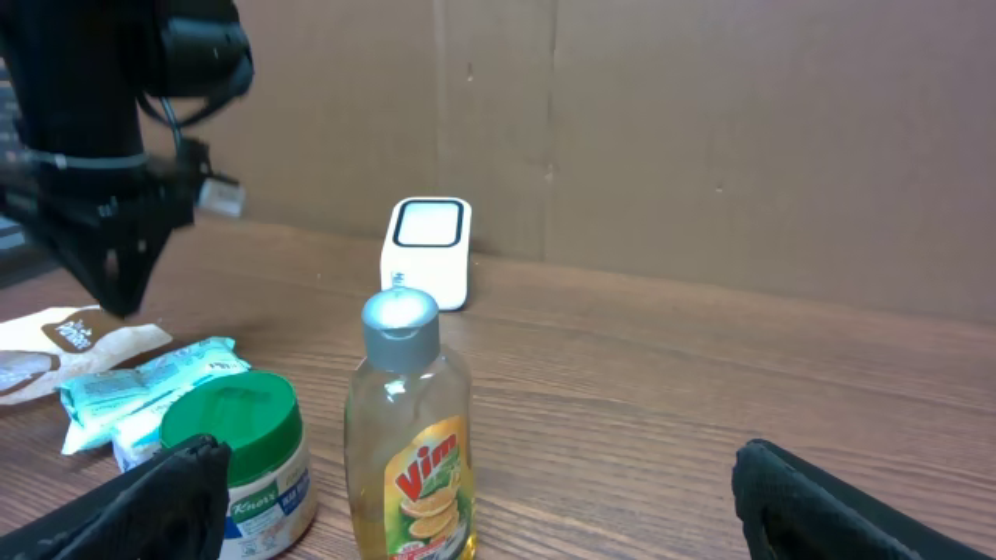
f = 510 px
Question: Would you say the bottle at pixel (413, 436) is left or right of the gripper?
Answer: Left.

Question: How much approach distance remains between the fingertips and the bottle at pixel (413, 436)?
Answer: 0.09 m.

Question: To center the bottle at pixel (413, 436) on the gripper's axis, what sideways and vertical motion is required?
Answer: Left: 0.03 m, down: 0.08 m.

